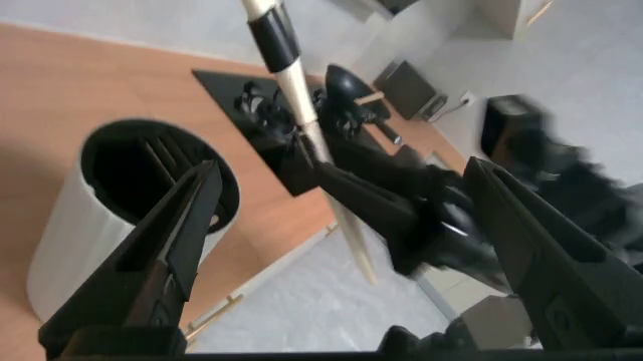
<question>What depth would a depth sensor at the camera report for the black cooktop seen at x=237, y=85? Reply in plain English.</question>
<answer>Close to 898 millimetres.</answer>
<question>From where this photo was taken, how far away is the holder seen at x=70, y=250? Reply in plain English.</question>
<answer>It's about 254 millimetres away.</answer>
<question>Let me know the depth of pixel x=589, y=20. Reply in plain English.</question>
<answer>It's roughly 1469 millimetres from the lens.</answer>
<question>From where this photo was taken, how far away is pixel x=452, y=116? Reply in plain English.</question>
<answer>1809 millimetres from the camera.</answer>
